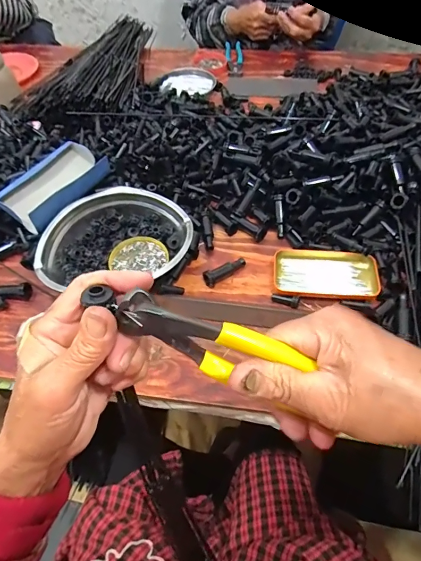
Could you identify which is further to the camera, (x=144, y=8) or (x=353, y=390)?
(x=144, y=8)

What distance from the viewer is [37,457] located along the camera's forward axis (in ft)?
0.78

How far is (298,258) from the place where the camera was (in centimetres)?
60.0

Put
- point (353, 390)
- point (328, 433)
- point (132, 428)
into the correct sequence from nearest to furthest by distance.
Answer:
point (353, 390) → point (328, 433) → point (132, 428)

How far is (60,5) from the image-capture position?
1.95 meters

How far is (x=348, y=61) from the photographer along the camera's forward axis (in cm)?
100.2

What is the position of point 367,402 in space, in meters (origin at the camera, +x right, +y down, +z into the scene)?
(0.080, 0.062, 0.200)

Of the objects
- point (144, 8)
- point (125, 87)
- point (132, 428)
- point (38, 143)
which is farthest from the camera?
point (144, 8)

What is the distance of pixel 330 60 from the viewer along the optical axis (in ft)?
3.35

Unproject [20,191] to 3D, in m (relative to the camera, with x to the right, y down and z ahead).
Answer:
(-0.306, -0.144, 0.630)

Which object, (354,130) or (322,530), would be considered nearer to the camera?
(322,530)

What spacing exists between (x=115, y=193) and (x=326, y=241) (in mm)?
336

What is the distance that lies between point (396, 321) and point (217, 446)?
2.670 ft

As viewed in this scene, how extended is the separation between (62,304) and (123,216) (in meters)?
0.40

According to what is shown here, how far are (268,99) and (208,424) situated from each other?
915 mm

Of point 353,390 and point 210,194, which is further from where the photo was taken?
point 210,194

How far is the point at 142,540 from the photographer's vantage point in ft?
1.73

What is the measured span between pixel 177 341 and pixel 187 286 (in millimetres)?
336

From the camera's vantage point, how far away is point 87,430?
0.27 meters

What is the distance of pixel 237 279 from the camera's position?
58.4cm

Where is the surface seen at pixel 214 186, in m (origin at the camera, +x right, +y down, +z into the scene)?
(0.007, -0.161, 0.665)

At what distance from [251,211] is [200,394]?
0.33 meters

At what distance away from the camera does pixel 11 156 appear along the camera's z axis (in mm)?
686
